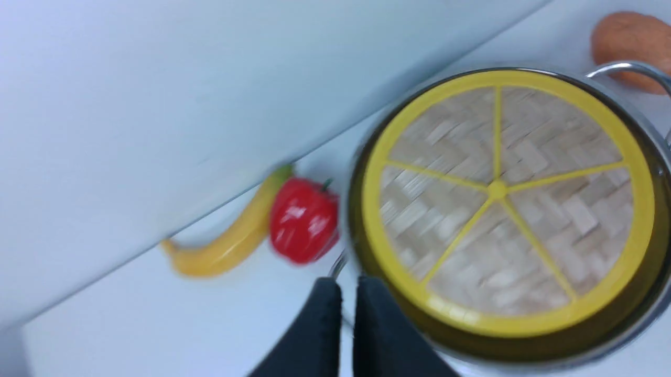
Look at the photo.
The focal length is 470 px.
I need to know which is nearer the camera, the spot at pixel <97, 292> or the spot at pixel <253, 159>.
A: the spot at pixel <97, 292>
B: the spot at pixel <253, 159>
B
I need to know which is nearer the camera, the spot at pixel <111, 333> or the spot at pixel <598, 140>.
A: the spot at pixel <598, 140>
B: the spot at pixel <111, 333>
A
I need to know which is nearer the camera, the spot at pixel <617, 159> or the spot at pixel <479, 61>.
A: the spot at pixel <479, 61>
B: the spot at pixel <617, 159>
B
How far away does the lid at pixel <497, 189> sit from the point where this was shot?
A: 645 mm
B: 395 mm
B
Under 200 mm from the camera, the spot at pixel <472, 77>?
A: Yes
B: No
B
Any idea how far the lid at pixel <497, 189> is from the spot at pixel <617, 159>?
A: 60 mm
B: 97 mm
B
